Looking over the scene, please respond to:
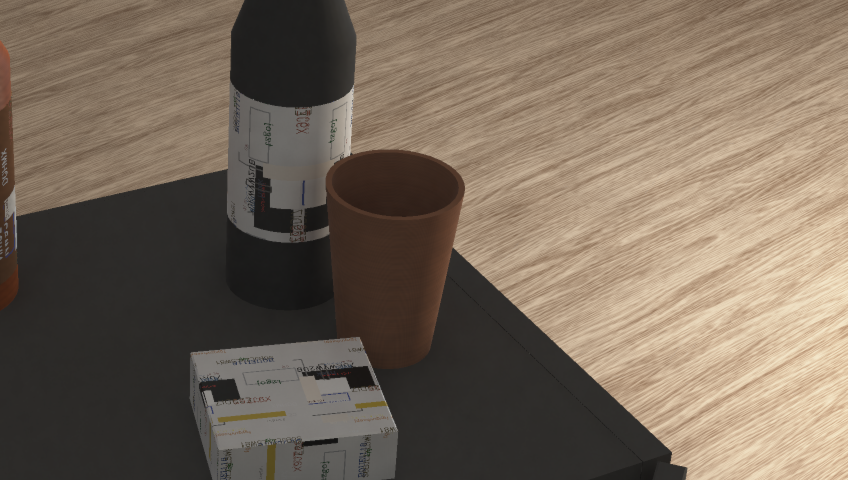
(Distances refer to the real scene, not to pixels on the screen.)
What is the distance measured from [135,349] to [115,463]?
8.9 cm

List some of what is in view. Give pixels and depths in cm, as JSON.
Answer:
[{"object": "box", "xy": [293, 412], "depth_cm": 93.9}]

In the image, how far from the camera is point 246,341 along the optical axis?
40.62 inches

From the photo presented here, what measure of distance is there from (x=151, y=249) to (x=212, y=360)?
14.5 centimetres

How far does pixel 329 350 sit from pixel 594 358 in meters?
0.952

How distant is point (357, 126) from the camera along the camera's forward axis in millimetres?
2251

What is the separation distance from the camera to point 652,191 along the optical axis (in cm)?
217.6

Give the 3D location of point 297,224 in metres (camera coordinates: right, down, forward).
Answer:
(-0.062, -0.008, 1.031)

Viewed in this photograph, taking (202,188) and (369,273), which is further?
(202,188)

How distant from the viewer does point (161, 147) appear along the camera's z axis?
2.183 meters

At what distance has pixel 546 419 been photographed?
0.994 meters

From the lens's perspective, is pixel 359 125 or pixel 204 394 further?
pixel 359 125

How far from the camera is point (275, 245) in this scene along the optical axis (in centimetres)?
103.7

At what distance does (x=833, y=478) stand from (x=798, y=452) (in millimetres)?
42

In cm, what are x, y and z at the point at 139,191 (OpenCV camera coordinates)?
(-15.4, -2.6, 114.6)

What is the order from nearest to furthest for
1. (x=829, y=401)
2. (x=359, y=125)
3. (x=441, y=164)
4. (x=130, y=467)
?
(x=130, y=467)
(x=441, y=164)
(x=829, y=401)
(x=359, y=125)

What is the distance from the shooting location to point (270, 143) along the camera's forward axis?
100.8 centimetres

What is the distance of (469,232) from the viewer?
2.082m
